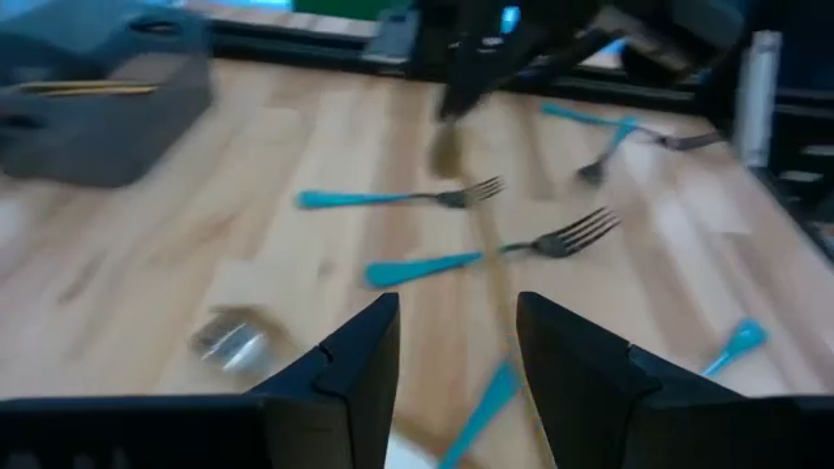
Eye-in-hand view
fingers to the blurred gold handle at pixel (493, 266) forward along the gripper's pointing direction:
198 mm.
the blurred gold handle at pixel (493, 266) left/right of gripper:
Right.
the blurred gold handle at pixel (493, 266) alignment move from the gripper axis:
Right 44 mm, down 74 mm.
